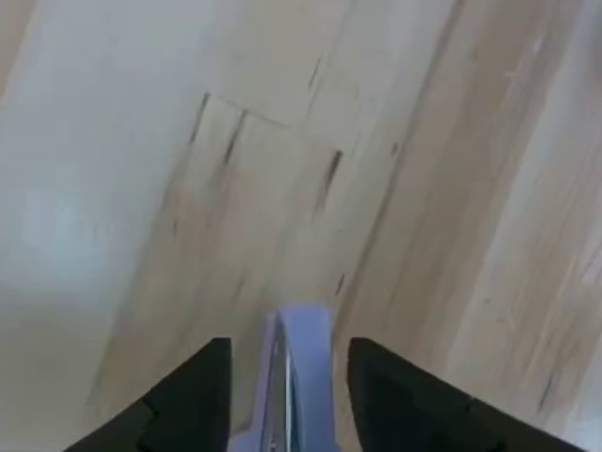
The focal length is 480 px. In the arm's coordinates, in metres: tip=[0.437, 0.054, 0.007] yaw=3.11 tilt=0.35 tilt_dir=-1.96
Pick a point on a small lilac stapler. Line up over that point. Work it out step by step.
Small lilac stapler: at (289, 391)
Where the gripper would land: (293, 357)
Gap right in the image ≈ -0.002 m
Gap up in the image ≈ -0.005 m
Image right, in the arm's axes = (cos(yaw), sin(yaw)) = (cos(3.11), sin(3.11)) = (-1.000, 0.032)
Image up, in the arm's axes = (-sin(yaw), cos(yaw)) = (-0.032, -1.000)
Move = gap right * image right + gap up * image up = -0.002 * (-1.000, 0.032) + (-0.005) * (-0.032, -1.000) = (0.002, 0.005) m
Target = tip + move = (0.437, 0.054) + (0.002, 0.005) = (0.439, 0.059) m
Distance to move = sqrt(0.002^2 + 0.005^2) = 0.005 m
Lined up before the move (within 0.02 m)? 0.005 < 0.02, so yes
